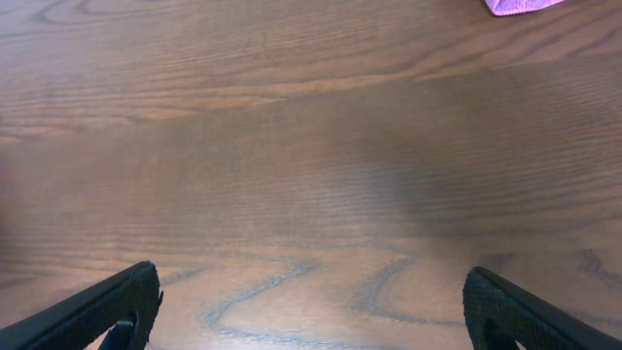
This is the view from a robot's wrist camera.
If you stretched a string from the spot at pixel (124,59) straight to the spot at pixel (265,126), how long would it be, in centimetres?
The 3D distance between the spot at pixel (124,59) and the spot at pixel (265,126) comes to 25.5 centimetres.
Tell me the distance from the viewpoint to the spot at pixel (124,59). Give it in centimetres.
From where the picture was taken, the spot at pixel (124,59) is about 43.8 centimetres away.
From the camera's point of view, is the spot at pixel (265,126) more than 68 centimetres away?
no
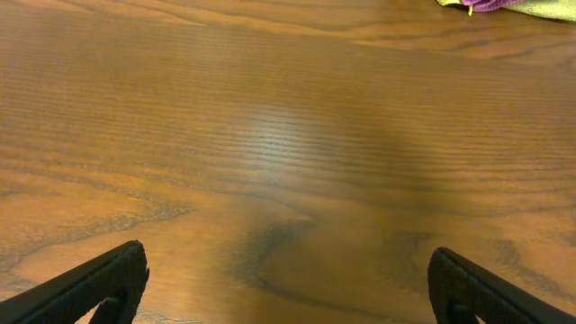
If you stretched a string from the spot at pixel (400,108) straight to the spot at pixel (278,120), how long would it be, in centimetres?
The 3D distance between the spot at pixel (400,108) and the spot at pixel (278,120) comes to 10.3 centimetres.
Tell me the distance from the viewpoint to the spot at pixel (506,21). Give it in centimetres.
From where the picture was taken, the spot at pixel (506,21) is about 31.5 centimetres away.
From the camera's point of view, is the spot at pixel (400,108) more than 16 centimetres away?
yes
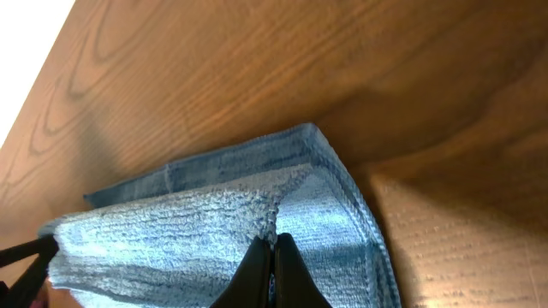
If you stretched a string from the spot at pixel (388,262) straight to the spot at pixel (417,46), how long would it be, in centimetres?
The 3D distance between the spot at pixel (388,262) and the spot at pixel (417,46) comes to 9.5 centimetres.
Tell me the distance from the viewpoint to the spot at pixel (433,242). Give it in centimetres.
From where the picture was taken, the spot at pixel (433,242) is about 11.5 centimetres away.
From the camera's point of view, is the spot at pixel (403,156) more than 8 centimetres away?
yes
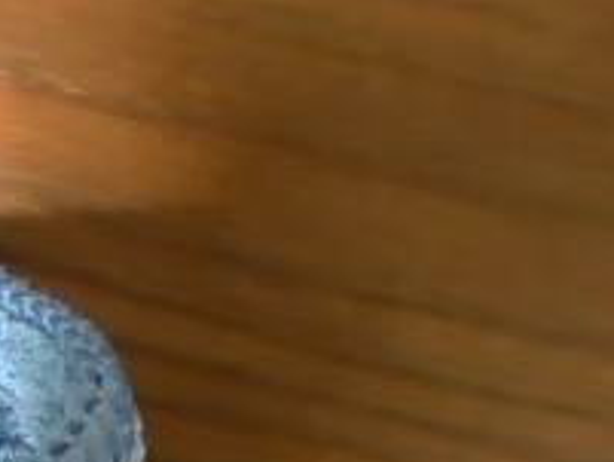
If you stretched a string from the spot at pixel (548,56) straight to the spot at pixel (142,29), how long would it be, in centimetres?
The 3D distance between the spot at pixel (548,56) and the spot at pixel (142,29) comes to 3.6 centimetres.
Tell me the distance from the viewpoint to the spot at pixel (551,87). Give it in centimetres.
From where the picture was taken, the spot at pixel (551,87) is about 9.6 centimetres away.
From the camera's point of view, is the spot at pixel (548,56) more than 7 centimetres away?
yes
